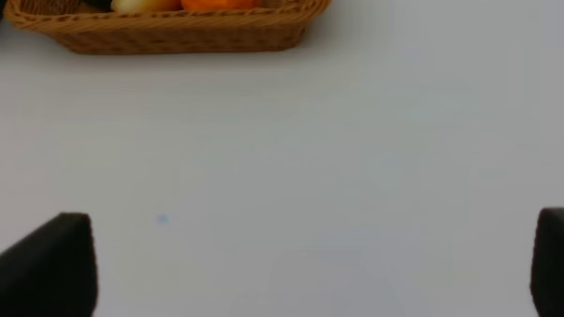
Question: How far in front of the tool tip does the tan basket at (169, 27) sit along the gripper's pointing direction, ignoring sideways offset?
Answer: 358 mm along the approach axis.

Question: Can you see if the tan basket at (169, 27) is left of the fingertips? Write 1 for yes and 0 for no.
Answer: 1

